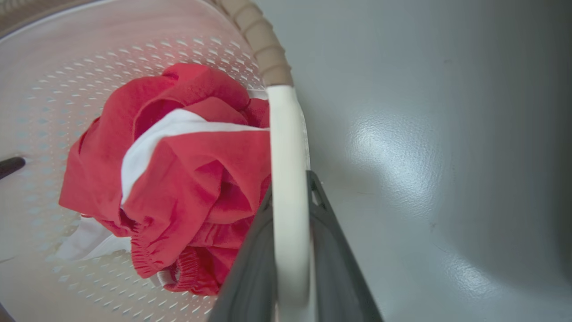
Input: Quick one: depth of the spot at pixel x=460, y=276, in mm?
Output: Roughly 206 mm
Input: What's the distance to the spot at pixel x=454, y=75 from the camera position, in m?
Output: Roughly 0.19 m
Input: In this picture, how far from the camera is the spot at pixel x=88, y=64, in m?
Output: Roughly 0.17 m
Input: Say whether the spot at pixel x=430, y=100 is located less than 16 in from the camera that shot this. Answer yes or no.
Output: Yes
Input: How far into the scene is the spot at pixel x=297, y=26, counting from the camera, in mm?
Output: Roughly 221 mm
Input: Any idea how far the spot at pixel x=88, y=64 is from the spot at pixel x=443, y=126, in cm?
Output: Roughly 31 cm
